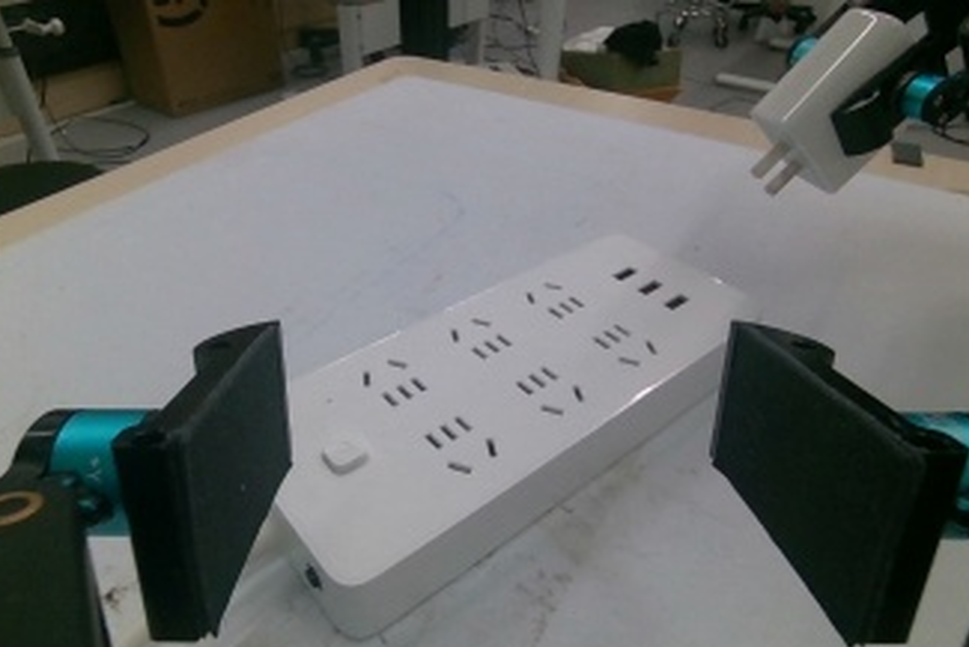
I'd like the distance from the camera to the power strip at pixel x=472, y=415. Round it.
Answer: That's 0.23 meters.
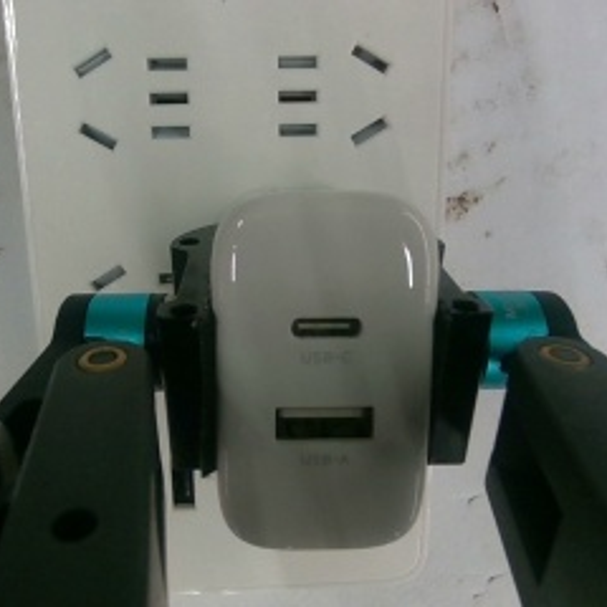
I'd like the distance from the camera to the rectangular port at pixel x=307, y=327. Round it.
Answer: That's 0.08 meters.
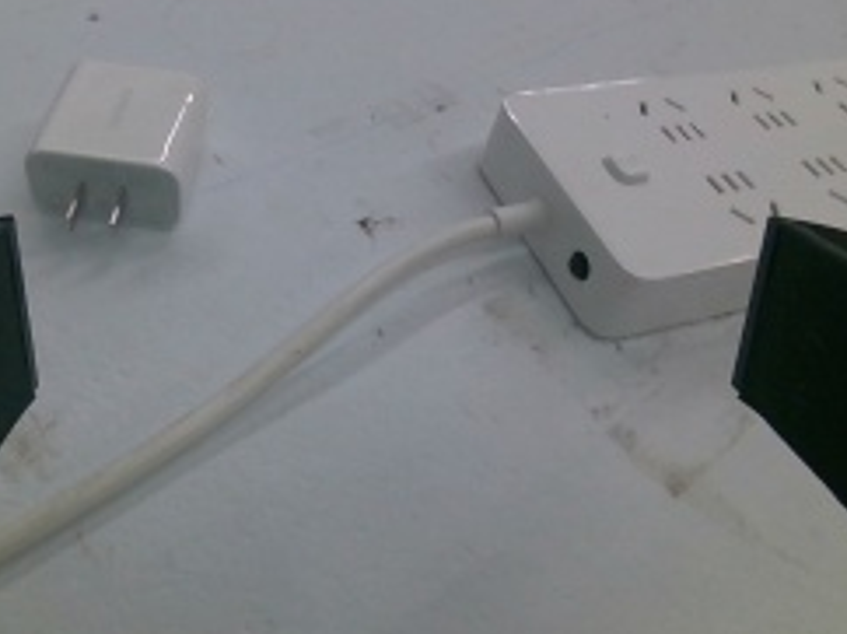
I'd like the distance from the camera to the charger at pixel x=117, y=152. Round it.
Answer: That's 0.22 meters.
